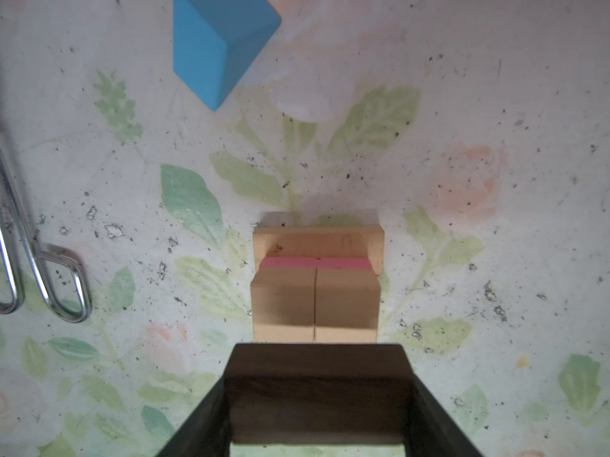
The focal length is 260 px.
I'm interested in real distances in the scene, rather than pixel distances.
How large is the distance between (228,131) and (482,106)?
13.8cm

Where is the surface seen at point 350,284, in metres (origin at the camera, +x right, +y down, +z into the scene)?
(0.020, 0.023, 0.111)

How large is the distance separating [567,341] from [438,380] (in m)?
0.09

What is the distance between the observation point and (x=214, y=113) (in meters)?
0.15

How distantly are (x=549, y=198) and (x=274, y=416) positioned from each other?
17.8 centimetres

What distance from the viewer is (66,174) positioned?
6.45 inches

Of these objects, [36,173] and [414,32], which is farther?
[36,173]

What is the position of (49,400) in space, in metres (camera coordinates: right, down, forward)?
(-0.207, 0.131, 0.213)

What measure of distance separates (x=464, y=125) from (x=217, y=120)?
0.14 meters

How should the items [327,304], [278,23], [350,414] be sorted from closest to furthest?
1. [350,414]
2. [327,304]
3. [278,23]

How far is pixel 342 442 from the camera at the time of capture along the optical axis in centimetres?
7.8

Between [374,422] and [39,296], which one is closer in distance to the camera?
[374,422]

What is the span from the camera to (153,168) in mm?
158

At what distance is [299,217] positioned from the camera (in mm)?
157

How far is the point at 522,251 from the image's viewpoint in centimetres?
15.0

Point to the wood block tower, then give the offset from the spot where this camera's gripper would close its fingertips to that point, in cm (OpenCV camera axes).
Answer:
(317, 285), offset (0.1, -3.2, 2.1)

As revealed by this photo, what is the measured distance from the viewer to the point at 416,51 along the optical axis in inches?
5.17

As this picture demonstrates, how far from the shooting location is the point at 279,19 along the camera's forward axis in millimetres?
133
